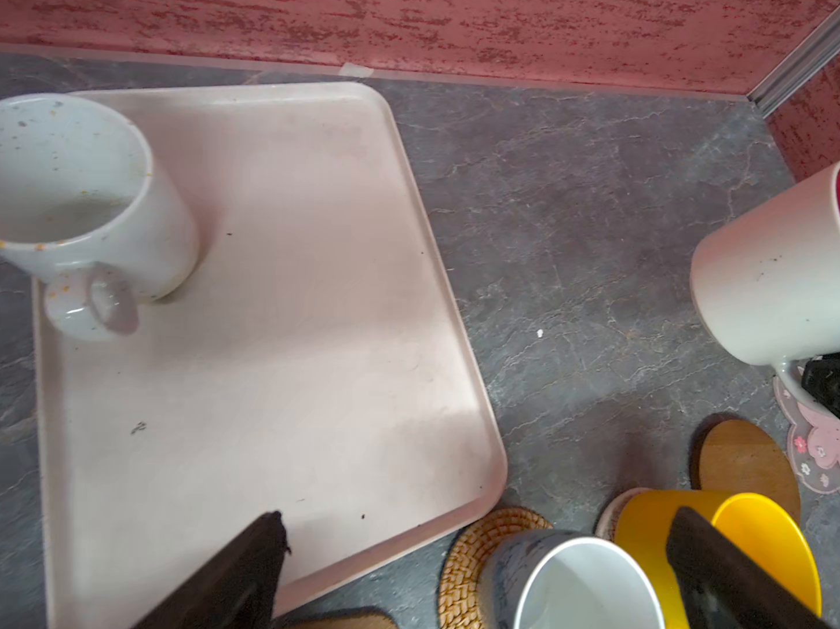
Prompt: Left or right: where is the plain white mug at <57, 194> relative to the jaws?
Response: Left

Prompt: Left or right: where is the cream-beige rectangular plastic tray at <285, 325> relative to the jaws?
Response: Left

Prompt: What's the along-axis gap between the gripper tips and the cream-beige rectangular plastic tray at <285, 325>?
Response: Approximately 20.2 cm

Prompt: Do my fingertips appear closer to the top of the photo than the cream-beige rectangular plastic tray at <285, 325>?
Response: No

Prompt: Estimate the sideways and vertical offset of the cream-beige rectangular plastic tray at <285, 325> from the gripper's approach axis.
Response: 14.2 cm left, then 5.7 cm down

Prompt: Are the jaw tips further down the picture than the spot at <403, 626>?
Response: No

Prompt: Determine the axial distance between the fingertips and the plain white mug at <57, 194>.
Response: Approximately 19.7 cm

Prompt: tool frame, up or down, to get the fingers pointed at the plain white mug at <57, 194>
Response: Up

